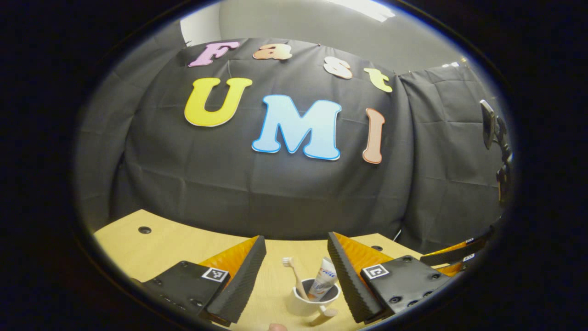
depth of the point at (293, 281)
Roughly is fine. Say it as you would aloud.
thirty centimetres
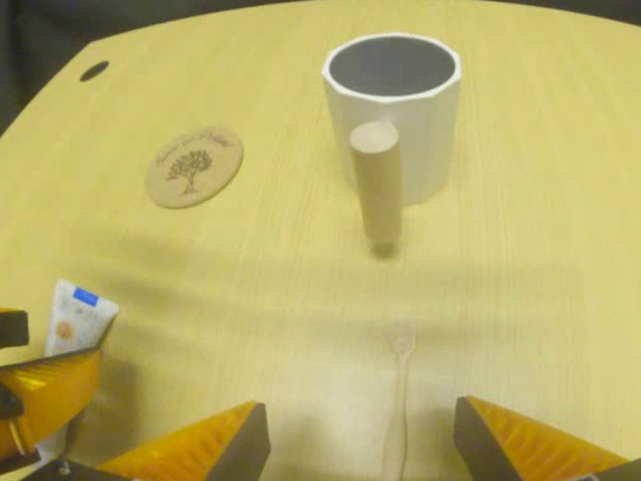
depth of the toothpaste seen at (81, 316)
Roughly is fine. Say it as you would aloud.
twenty-three centimetres
